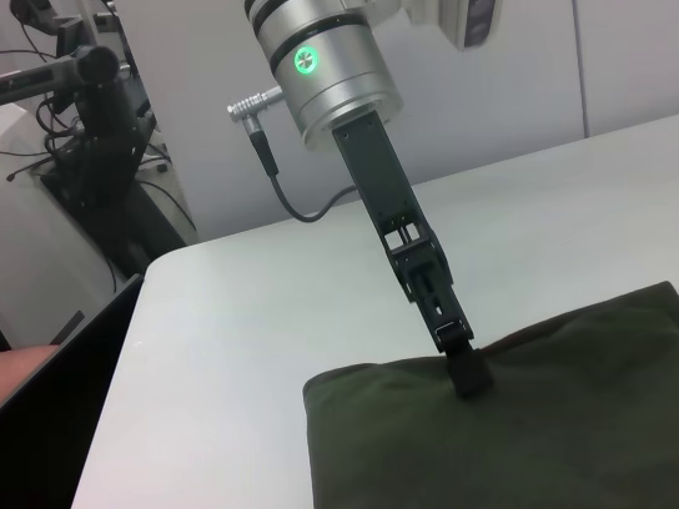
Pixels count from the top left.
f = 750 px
(1) For the log: distance between pixel (337, 383) and pixel (117, 383), in m?
Solution: 0.173
(2) Find the distance between pixel (328, 479) and the camera. (in m)
Solution: 0.359
(3) what is distance of pixel (117, 383) to the camera
(in m)
Solution: 0.515
